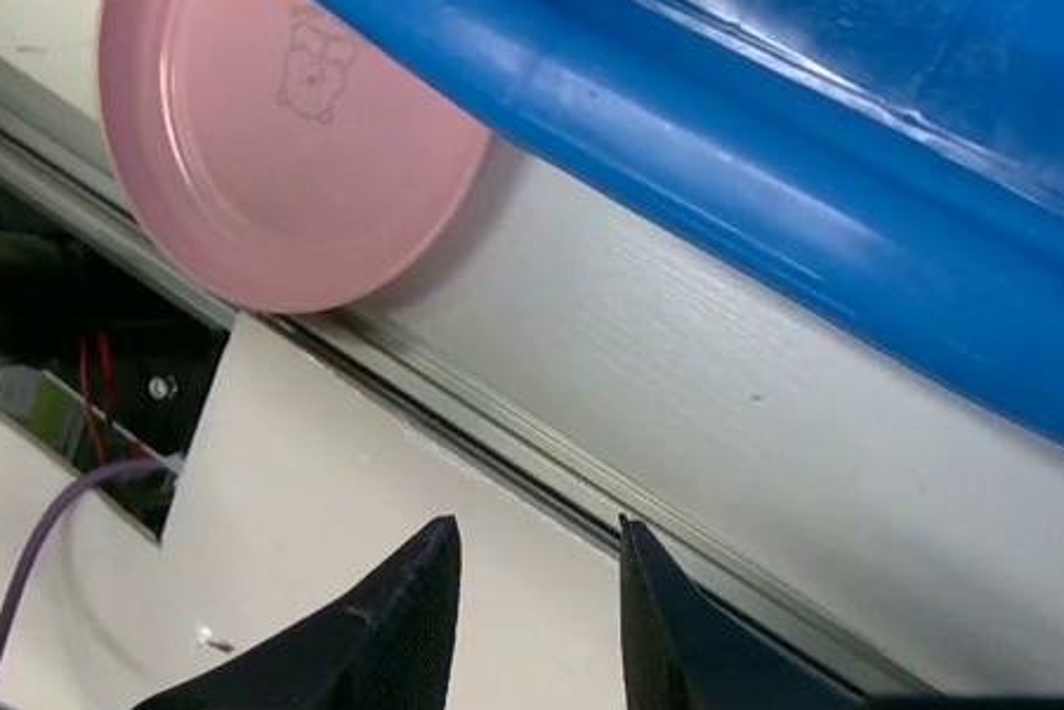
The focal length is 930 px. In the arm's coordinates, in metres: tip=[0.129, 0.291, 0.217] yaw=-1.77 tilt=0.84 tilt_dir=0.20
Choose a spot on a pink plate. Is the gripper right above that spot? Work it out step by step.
Pink plate: at (293, 168)
Spot straight below the gripper: (785, 418)
Gap right in the picture ≈ -0.207 m
Gap up in the picture ≈ 0.098 m
Picture right, in the arm's axes = (cos(yaw), sin(yaw)) = (cos(-1.77), sin(-1.77)) = (-0.198, -0.980)
Picture up, in the arm's axes = (-sin(yaw), cos(yaw)) = (0.980, -0.198)
Move = gap right · picture right + gap up · picture up = -0.207 · (-0.198, -0.980) + 0.098 · (0.980, -0.198) = (0.137, 0.183) m
Target = tip + move = (0.129, 0.291) + (0.137, 0.183) = (0.266, 0.474) m
Distance to move = √(0.137² + 0.183²) = 0.229 m
Lined up (within 0.02 m)? 0.229 ≥ 0.02, so no
